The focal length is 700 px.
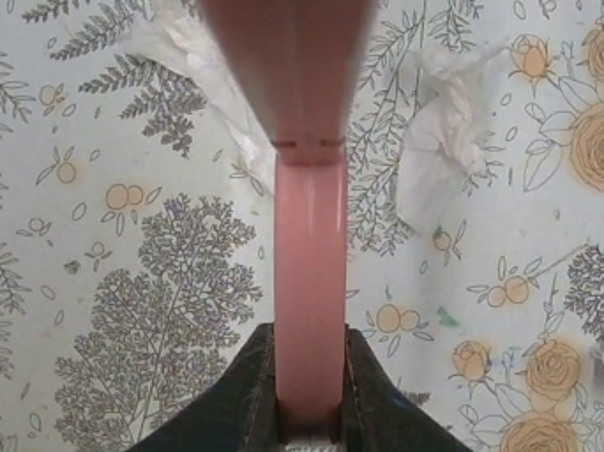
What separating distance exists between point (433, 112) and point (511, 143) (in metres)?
0.043

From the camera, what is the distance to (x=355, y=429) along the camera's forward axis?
0.089 meters

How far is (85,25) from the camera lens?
301mm

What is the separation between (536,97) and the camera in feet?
1.021

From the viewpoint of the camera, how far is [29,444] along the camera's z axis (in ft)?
1.021

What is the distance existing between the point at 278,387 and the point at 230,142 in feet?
0.677

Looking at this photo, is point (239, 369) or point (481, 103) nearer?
point (239, 369)

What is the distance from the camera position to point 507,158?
31.2cm

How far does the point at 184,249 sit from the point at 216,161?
41 millimetres

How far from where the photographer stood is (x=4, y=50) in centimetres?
30.1

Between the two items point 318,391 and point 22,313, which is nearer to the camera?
point 318,391

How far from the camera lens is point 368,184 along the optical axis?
311mm

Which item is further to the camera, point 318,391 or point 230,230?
point 230,230

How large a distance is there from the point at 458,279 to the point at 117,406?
16.5 centimetres

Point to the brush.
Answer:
(311, 253)

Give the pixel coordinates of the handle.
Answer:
(309, 359)

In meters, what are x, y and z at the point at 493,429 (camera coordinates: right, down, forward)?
(0.090, 0.096, 0.320)

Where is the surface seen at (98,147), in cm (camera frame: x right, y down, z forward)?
(-8.8, -3.4, 30.5)

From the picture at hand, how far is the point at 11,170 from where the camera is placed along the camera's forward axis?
0.304 metres
